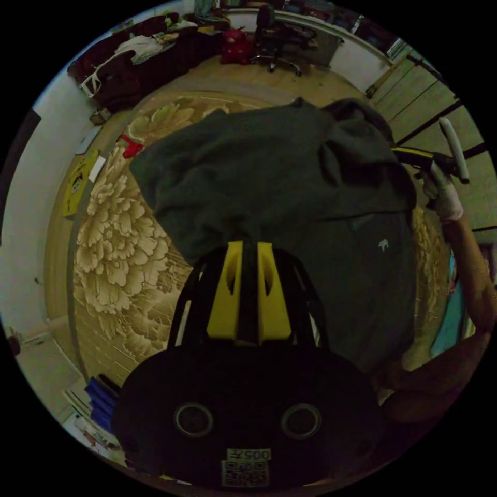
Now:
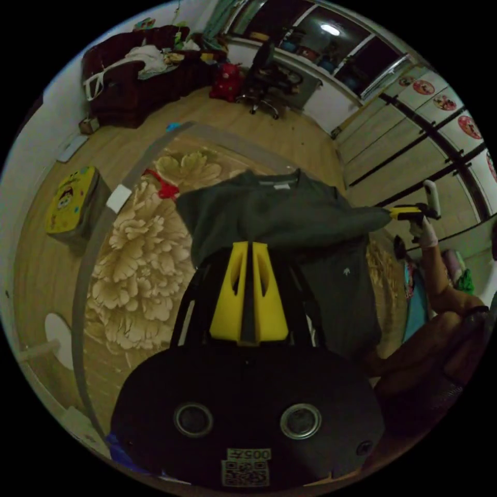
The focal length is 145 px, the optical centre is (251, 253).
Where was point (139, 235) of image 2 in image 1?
[107, 198]
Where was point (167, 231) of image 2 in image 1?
[128, 188]
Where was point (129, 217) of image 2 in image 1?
[102, 183]
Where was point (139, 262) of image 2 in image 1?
[105, 225]
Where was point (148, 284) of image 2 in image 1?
[110, 247]
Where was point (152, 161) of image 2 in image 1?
[127, 126]
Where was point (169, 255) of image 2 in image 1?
[127, 214]
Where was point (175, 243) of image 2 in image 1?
[133, 200]
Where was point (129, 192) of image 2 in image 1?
[103, 160]
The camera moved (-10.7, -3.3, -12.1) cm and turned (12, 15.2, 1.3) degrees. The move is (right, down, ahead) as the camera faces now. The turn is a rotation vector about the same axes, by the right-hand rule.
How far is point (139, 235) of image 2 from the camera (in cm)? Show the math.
In image 1: (107, 198)
Lens distortion: too large to triangulate
Depth ~ 24.8 cm
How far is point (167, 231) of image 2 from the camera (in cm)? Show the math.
In image 1: (128, 188)
Lens distortion: too large to triangulate
Depth ~ 27.2 cm
